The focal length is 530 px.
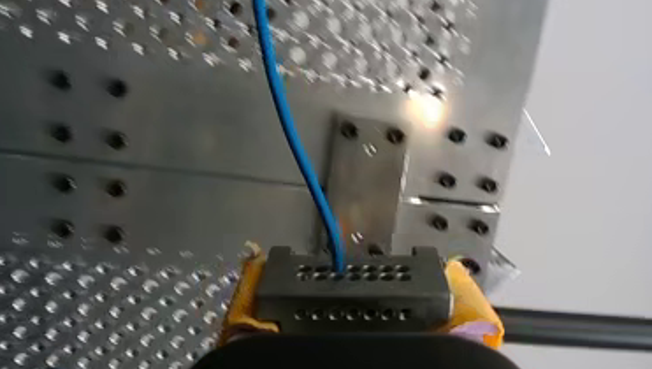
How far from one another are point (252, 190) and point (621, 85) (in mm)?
262

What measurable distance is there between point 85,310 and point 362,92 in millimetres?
234

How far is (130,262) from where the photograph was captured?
0.351 m

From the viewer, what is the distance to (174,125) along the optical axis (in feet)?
1.086

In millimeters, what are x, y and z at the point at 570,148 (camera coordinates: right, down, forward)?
(174, -26, 374)

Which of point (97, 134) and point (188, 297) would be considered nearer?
point (97, 134)

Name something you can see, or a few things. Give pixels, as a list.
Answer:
- connector (354,289)

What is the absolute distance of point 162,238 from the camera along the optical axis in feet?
1.144

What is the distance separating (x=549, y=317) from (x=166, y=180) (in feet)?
1.077

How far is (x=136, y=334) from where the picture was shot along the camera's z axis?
14.34 inches

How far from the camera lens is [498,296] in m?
0.431

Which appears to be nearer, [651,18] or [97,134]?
[97,134]

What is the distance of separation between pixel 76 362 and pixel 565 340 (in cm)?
38.0

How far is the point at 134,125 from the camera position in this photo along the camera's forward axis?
0.329 meters

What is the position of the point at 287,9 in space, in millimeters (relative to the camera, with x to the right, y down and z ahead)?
(-23, -104, 320)

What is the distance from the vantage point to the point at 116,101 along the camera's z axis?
1.062 ft

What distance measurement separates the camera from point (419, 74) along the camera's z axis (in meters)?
0.340
